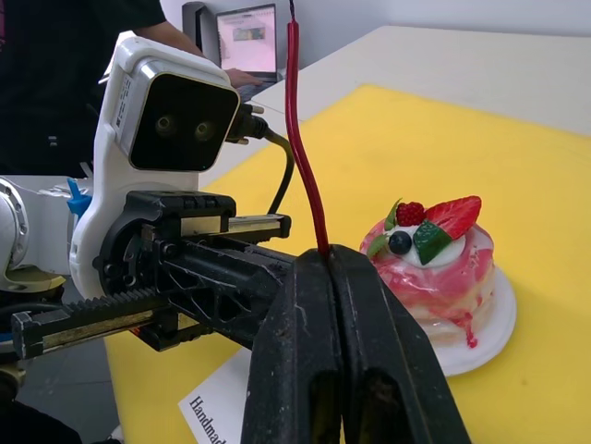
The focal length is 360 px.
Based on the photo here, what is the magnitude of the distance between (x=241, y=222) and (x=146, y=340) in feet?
0.205

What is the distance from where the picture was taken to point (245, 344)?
0.106 m

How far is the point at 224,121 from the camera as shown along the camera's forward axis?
0.153m

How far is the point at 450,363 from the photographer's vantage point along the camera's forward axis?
0.724 feet

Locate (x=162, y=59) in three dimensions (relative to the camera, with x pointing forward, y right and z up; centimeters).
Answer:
(13.3, -4.9, 6.0)

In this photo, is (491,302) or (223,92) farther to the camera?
(491,302)

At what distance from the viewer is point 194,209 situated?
14.0 cm

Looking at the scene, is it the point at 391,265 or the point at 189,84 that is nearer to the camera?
the point at 189,84

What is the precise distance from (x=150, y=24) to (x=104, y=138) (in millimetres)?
755

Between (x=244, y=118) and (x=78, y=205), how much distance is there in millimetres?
88

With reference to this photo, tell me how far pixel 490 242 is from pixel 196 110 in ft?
0.599

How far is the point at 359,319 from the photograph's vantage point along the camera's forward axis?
0.213 ft

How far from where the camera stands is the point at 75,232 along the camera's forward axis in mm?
149

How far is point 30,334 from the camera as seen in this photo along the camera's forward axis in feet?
0.344

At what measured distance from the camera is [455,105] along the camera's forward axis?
488 millimetres

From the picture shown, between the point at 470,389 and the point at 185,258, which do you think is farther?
the point at 470,389

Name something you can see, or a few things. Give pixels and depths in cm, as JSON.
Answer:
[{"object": "cake", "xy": [433, 255], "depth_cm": 21.0}, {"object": "red candle", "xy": [293, 121], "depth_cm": 10.6}]

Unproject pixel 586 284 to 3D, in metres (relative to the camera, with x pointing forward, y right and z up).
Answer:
(0.250, 0.206, -0.044)
